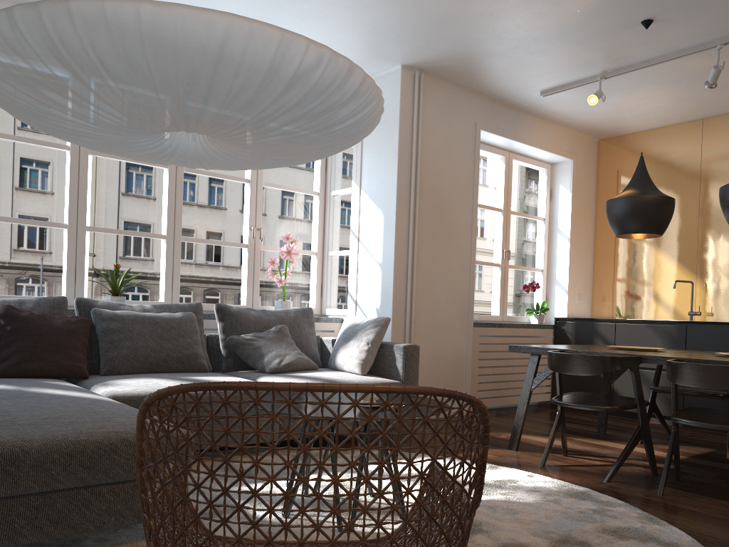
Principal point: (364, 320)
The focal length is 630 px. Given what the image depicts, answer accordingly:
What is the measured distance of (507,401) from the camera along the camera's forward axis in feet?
19.2

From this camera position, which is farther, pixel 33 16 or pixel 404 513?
pixel 404 513

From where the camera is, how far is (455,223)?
533 cm

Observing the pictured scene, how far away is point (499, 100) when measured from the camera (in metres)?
5.59

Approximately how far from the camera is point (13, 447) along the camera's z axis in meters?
1.89

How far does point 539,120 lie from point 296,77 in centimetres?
470

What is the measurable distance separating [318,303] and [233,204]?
49778 mm

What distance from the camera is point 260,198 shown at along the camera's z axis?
5.21m

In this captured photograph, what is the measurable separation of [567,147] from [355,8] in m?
3.14

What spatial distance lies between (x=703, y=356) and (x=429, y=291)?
2186mm

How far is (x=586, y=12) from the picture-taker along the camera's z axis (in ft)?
13.0

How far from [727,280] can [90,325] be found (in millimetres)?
5283

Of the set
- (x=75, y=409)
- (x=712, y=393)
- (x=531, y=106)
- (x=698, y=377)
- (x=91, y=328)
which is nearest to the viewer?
(x=75, y=409)

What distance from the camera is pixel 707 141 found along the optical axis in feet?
19.2

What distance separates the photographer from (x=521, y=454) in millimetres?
3969

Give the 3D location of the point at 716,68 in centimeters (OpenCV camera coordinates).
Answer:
(241, -173, 431)

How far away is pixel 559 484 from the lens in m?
3.21

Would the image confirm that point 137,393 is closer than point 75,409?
No

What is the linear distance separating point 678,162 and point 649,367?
2069mm

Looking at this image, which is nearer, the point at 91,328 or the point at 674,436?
the point at 674,436

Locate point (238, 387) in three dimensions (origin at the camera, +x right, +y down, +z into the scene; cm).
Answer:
(-22, 11, 108)

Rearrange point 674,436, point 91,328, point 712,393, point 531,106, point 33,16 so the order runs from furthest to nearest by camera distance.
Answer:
point 531,106 → point 712,393 → point 91,328 → point 674,436 → point 33,16

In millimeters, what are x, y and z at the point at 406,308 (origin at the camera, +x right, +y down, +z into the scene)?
(335, -101, 4976)
